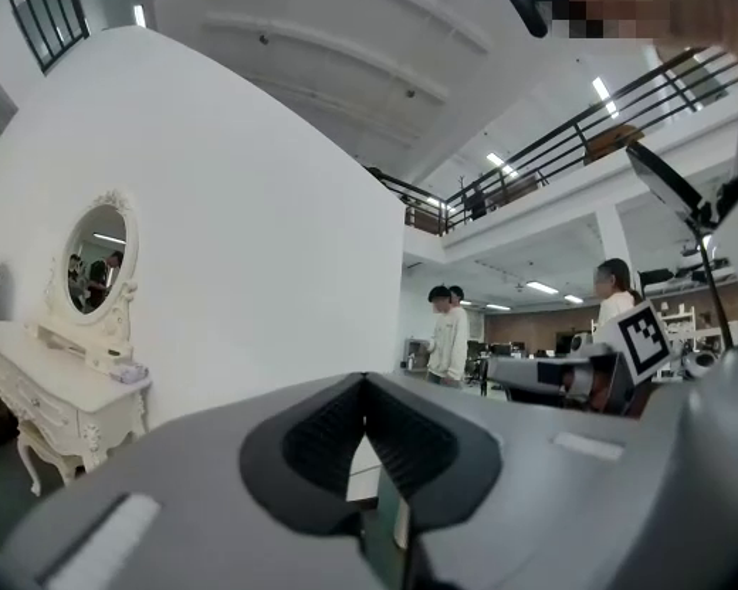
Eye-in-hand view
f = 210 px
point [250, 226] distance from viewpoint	1.0 m
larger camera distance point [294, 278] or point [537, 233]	Point [537, 233]
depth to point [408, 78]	2.9 m
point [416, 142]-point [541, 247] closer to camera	Point [541, 247]
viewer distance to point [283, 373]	1.0 m
